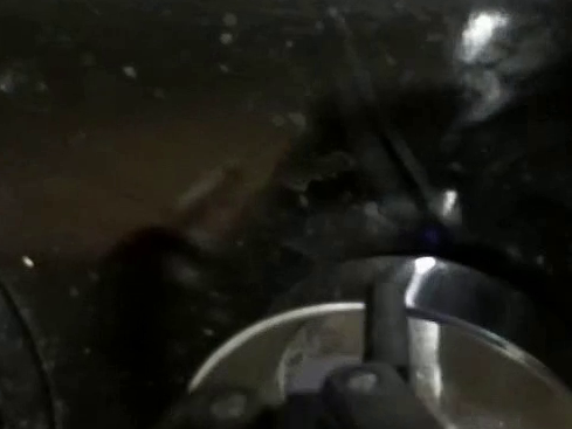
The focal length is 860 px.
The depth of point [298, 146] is 22 centimetres.
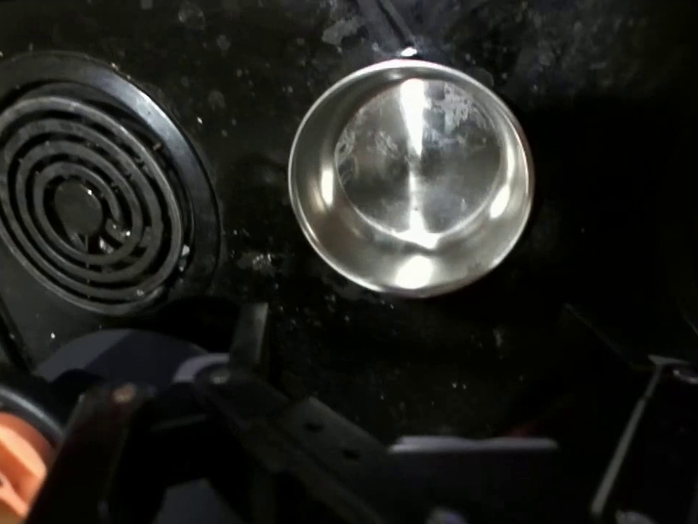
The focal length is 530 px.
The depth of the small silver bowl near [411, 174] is 29 centimetres.
